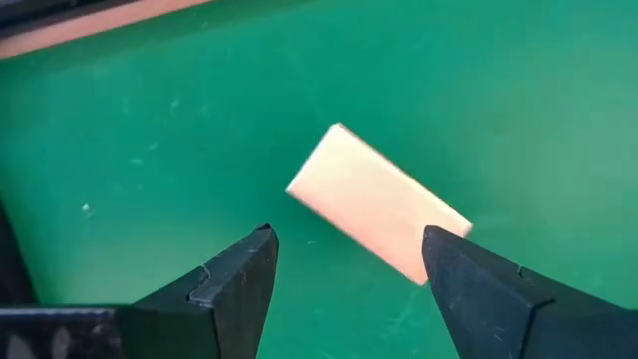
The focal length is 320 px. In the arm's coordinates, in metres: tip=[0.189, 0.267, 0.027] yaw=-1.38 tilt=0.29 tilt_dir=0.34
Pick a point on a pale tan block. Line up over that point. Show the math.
Pale tan block: at (379, 215)
Where the gripper would land: (349, 228)
Error right in the picture ≈ 0.011 m
Error up in the picture ≈ 0.005 m
Picture right, in the arm's axes = (cos(yaw), sin(yaw)) = (cos(-1.38), sin(-1.38)) = (0.190, -0.982)
Picture up, in the arm's axes = (-sin(yaw), cos(yaw)) = (0.982, 0.190)
Move = error right × picture right + error up × picture up = 0.011 × (0.190, -0.982) + 0.005 × (0.982, 0.190) = (0.007, -0.010) m
Goal = tip + move = (0.189, 0.267) + (0.007, -0.010) = (0.196, 0.257) m
Length of the move = √(0.007² + (-0.010)²) = 0.012 m
Already lined up (within 0.02 m)? 0.012 < 0.02, so yes
